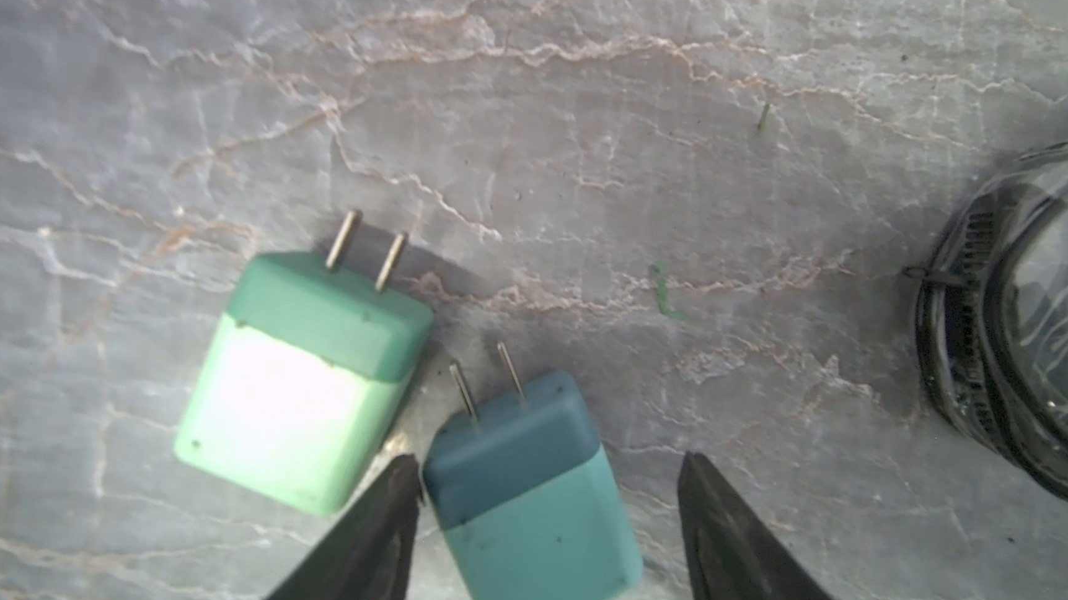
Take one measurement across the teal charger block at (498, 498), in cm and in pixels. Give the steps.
Actual size: about 4.0 cm
Opposite edges: (438, 525), (605, 452)
Size in the image = sqrt((605 - 438)^2 + (525 - 452)^2) = 182 px
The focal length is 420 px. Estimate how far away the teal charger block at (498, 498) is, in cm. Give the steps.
Distance from the camera = focal length * actual size / size in the image = 420 * 4.0 / 182 = 9.2 cm
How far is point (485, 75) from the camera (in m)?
0.12
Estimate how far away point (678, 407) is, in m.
0.13
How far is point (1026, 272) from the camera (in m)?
0.11
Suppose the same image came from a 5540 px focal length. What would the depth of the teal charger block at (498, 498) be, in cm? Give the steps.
Distance from the camera = focal length * actual size / size in the image = 5540 * 4.0 / 182 = 121.8 cm
